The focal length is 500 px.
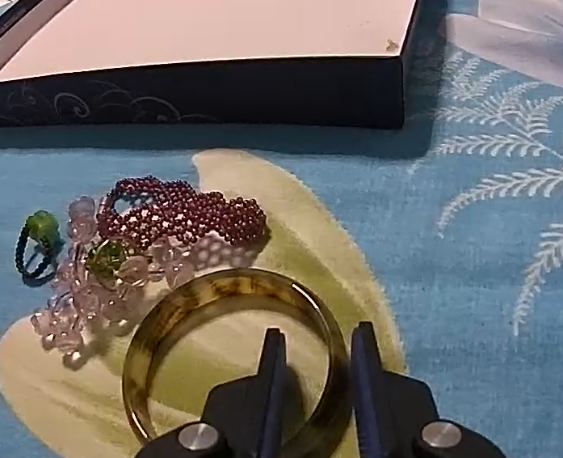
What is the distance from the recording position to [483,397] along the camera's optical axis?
11.1cm

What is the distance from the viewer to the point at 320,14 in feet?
0.82

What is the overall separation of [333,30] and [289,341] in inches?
6.63

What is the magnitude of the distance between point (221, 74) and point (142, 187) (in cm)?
5.3

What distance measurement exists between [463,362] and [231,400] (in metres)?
0.06

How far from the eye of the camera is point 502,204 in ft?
0.48

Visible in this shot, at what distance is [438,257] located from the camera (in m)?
0.14

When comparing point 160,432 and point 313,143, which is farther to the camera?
point 313,143

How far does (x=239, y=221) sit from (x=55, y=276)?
73mm

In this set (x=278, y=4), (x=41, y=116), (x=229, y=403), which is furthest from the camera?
(x=278, y=4)

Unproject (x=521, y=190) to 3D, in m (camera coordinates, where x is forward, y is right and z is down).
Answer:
(0.150, 0.079, -0.013)

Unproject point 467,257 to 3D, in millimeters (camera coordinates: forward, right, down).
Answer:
(138, 54, 9)

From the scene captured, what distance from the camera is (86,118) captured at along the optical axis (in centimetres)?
22.6

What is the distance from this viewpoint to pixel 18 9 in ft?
1.05

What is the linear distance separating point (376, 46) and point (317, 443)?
0.18m

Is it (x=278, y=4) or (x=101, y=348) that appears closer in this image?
(x=101, y=348)

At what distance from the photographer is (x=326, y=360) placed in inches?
5.02

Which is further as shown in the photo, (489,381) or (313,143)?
(313,143)

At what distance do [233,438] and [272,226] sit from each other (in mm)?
90

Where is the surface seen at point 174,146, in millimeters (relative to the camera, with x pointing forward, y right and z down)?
(202, -45, -34)

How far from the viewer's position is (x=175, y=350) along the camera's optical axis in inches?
5.52

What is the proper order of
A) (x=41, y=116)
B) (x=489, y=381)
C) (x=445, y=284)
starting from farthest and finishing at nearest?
(x=41, y=116) > (x=445, y=284) > (x=489, y=381)

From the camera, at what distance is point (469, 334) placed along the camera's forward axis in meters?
0.12
